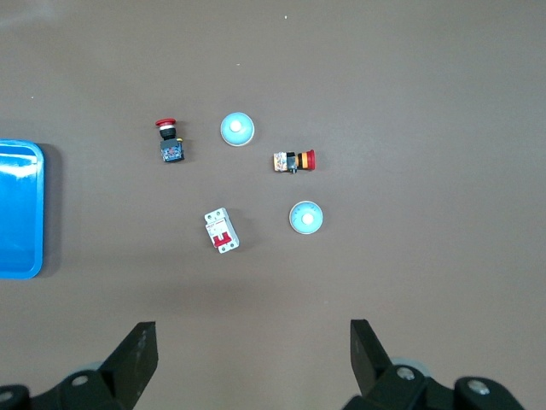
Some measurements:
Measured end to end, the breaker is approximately 7.8 centimetres.
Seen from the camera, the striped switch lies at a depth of 61.7 centimetres.
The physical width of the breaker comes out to 4.7 centimetres.
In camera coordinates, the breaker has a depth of 58.4 centimetres.
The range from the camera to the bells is 60.6 centimetres.
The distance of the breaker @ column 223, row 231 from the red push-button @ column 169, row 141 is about 19.8 centimetres.
